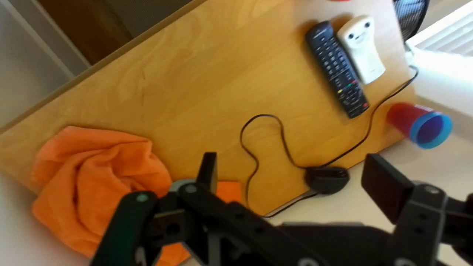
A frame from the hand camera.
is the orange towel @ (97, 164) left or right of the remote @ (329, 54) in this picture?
Left

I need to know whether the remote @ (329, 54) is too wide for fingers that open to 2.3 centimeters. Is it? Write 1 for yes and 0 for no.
1

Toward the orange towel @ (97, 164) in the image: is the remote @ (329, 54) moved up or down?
Down

